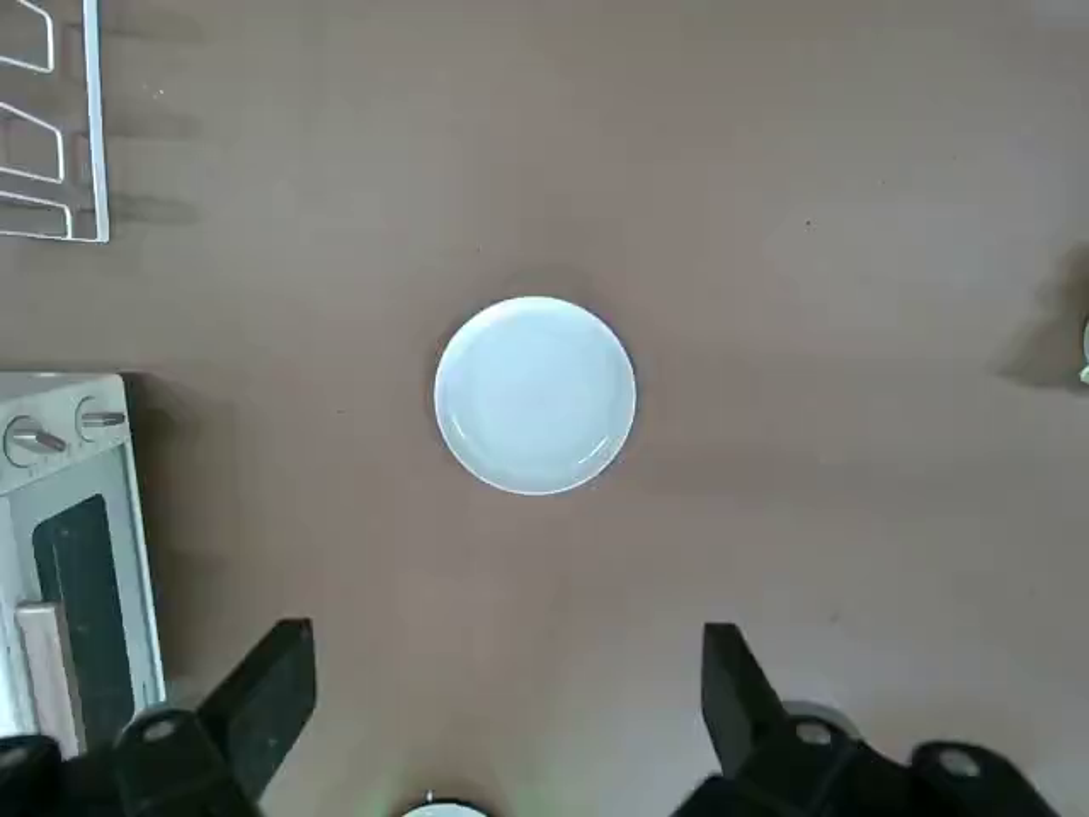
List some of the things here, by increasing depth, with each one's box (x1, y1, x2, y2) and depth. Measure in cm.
white toaster oven: [0, 373, 165, 756], 53.9 cm
white wire rack: [0, 0, 109, 243], 58.0 cm
white plate: [434, 296, 636, 495], 61.9 cm

